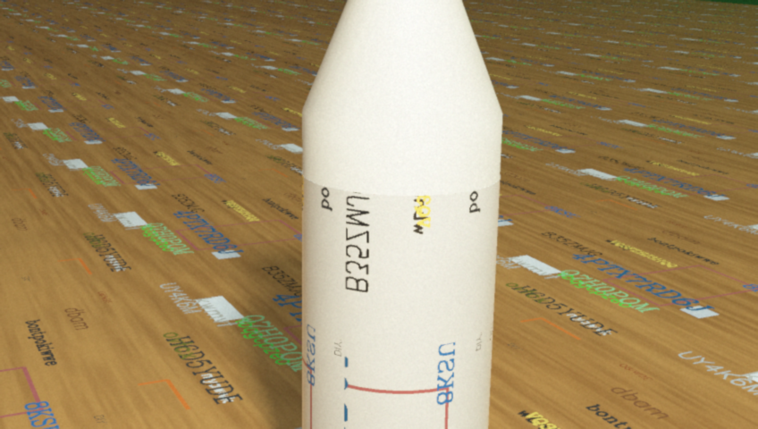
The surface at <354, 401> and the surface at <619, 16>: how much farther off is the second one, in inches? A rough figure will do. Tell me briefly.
83 inches farther.
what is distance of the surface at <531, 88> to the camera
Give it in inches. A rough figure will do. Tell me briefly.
Approximately 47 inches.
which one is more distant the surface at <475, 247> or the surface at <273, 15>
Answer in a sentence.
The surface at <273, 15> is deeper.
